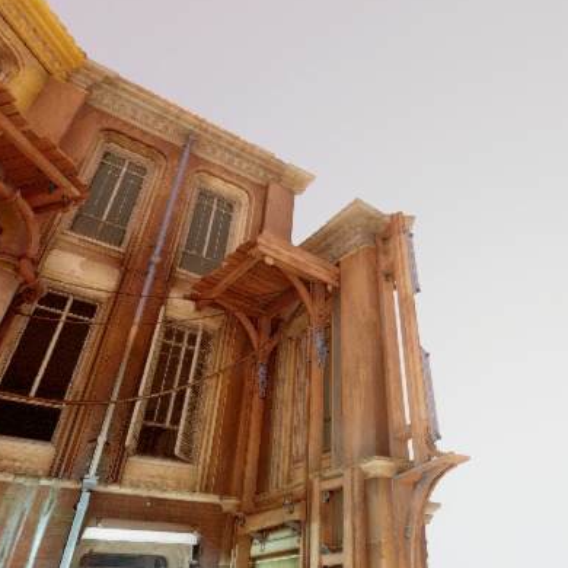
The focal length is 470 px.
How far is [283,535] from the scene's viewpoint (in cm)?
754

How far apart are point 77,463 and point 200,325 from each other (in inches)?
122

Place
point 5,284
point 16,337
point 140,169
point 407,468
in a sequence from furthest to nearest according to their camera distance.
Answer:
point 140,169
point 16,337
point 5,284
point 407,468

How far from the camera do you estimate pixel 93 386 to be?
8.50m

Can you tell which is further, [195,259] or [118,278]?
[195,259]

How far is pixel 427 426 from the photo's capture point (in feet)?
20.0

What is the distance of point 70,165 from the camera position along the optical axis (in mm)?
8099

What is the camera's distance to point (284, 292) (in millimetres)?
9787

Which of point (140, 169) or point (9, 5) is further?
point (140, 169)

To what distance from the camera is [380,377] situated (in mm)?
7264

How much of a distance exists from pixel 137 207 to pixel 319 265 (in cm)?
464

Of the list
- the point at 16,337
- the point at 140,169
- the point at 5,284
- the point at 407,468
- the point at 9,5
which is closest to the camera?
the point at 407,468

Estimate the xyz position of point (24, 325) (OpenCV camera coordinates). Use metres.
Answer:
(-4.28, 0.64, 8.73)

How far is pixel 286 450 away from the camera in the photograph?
29.3 ft

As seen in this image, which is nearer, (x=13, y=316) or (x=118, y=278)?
(x=13, y=316)

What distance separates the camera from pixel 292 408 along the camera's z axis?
9.39m

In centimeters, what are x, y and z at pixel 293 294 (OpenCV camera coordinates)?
(27, 19, 974)

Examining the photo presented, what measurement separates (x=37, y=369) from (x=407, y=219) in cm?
1104

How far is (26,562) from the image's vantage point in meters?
7.02

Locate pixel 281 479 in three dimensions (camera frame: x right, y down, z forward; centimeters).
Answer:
(5, 345, 874)

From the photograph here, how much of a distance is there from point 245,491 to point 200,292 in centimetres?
386

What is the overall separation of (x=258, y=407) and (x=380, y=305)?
323cm

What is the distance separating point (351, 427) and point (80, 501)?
4009 mm
